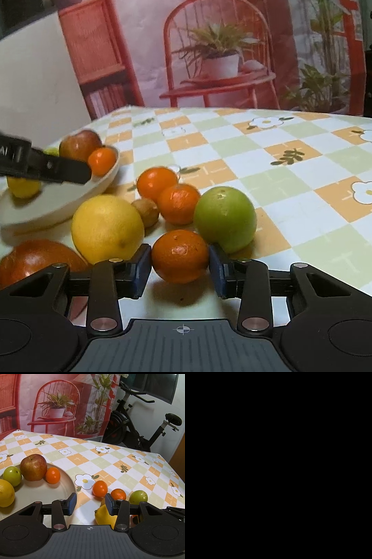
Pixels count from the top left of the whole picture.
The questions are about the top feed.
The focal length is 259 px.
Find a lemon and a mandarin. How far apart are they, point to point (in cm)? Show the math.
Lemon: pixel (108, 228), depth ≈ 17.1 cm
Mandarin: pixel (180, 256), depth ≈ 12.9 cm
Gap across the image ≈ 5.0 cm
Depth gap = 17.1 - 12.9 = 4.2 cm
Straight-line distance = √(gap across the image² + depth gap²) = √(5.0² + 4.2²) = 6.5 cm
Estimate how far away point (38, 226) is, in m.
0.247
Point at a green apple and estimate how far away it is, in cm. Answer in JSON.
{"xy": [225, 220], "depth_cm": 16.3}
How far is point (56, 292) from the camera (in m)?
0.069
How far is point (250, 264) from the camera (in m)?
0.095
